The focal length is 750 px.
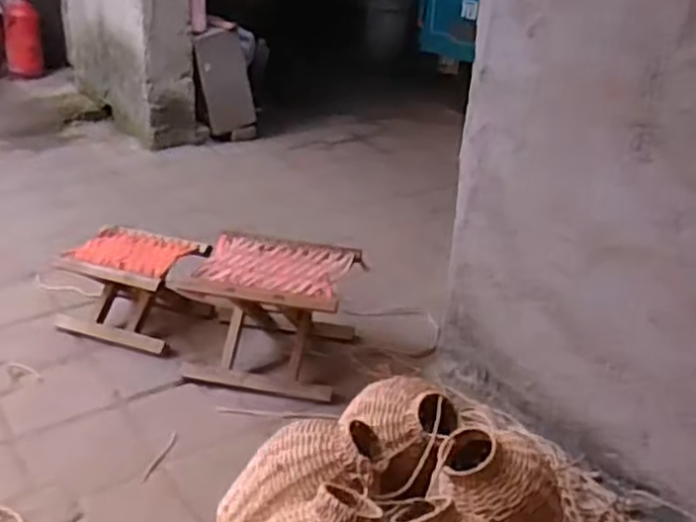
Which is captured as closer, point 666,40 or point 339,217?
point 666,40

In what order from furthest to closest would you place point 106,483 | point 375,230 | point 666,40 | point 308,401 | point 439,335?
point 375,230 → point 439,335 → point 308,401 → point 106,483 → point 666,40

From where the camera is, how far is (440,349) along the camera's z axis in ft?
5.696

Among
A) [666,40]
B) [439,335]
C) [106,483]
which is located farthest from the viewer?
[439,335]

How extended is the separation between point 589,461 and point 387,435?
1.585 feet

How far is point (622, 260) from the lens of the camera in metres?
1.221

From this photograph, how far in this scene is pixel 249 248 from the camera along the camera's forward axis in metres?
1.666

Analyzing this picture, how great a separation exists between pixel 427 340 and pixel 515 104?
652 mm

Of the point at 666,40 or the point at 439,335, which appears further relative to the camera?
the point at 439,335

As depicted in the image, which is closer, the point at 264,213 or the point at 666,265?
the point at 666,265

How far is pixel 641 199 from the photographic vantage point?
1.160 metres

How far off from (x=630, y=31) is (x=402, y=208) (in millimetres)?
1803

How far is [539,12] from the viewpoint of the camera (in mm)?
1237

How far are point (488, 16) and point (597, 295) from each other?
20.84 inches

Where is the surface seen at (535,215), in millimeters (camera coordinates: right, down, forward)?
(341, -84, 1365)

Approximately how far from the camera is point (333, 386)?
1.586 m

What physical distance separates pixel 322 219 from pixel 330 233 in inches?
5.54

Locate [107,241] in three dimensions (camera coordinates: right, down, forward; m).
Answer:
(-0.551, -0.044, 1.733)

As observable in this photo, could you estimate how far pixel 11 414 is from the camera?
1.463 meters

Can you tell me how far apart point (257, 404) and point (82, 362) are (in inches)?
16.23

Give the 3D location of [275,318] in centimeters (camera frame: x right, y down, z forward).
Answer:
(-17.2, 13.7, 178.1)

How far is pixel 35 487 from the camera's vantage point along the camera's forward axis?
127.8 centimetres

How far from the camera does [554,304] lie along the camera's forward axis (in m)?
1.384
